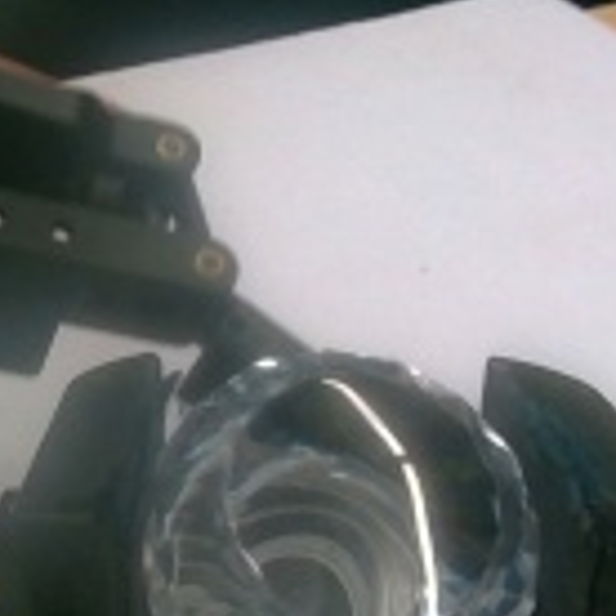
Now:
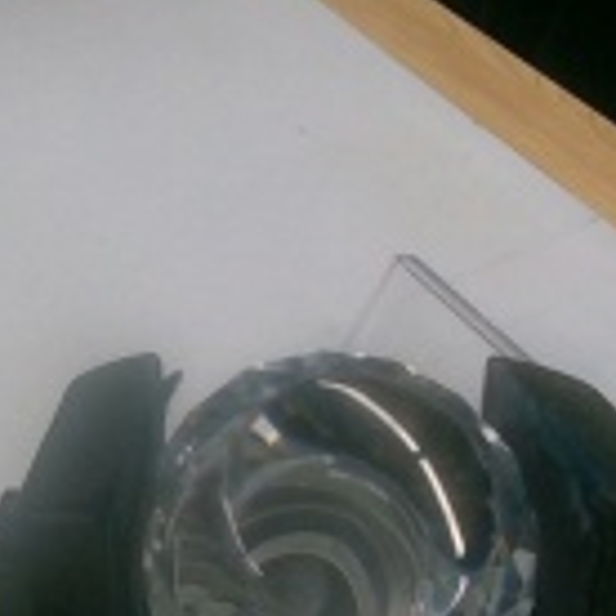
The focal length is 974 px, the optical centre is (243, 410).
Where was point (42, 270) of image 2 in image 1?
[365, 297]
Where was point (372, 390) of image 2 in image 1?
moved
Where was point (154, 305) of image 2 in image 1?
[489, 335]
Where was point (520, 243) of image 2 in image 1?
out of view
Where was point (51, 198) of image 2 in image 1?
[367, 227]
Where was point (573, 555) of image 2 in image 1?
on the gripper
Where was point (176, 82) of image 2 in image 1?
[482, 115]
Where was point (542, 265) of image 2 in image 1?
out of view
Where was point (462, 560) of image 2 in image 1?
moved
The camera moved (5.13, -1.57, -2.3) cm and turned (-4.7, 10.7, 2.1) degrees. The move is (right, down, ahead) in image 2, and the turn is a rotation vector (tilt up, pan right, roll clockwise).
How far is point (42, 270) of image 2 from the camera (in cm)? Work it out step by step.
Match in image 1: (365, 297)
Lens distortion: small
Without the rotation = (365, 297) rotated by (4.7, -10.7, -2.1) degrees = (177, 215)
Parallax in x = 177 − 42 = 135 px
Pixels from centre = 177 − 243 = -66 px
Depth = (focal length × move right − pixels from centre × move ahead) / parallax = (974 × 5.13 − (-66) × (-2.3)) / 135 = (4996.62 − 151.8) / 135 = 4844.82 / 135 = 35.9 cm
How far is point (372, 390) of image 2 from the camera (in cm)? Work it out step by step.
Match in image 1: it moved, so can't triangulate
Depth by eye ≈ 9.1 cm
